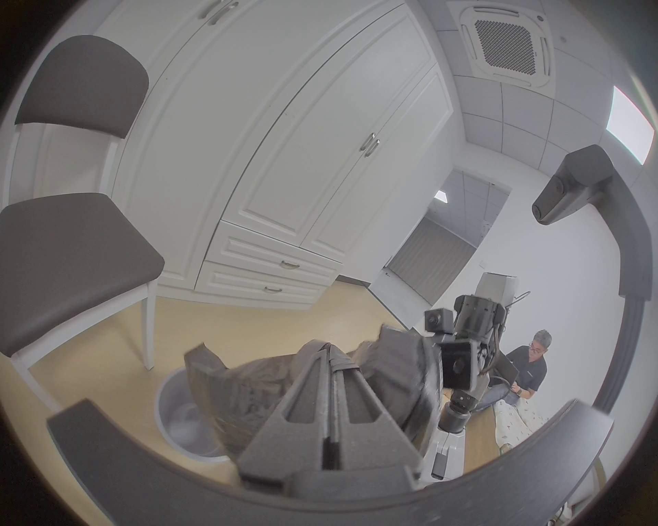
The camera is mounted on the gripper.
does pixel 280,274 sit closer to the lens than pixel 475,323 does
Answer:
no
What's the straight distance from pixel 316,248 over to pixel 475,323 (cm)? Answer in a sentence.
Answer:
My estimate is 81.7 cm.
Can you measure pixel 432,157 to pixel 280,274 (cm)? Tell me briefly.
Answer:
Roughly 227.6 cm in a straight line.
What's the depth to pixel 432,157 (cm)? Tell me briefly.
Answer:
Roughly 182.9 cm.
